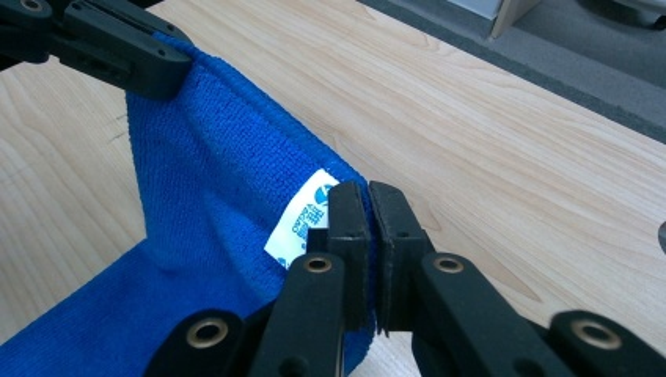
nearer the camera? the white label at column 303, row 215 or pixel column 614, row 211
white label at column 303, row 215
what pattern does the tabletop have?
Light wood grain
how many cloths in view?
There is one cloth in view.
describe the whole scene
A black gripper in the foreground is pinching the edge of a blue cloth near its white tag, while another black gripper at the upper left holds a different part of it. The cloth is over a light wood-grain surface. A grey area is visible beyond the surface at the upper right.
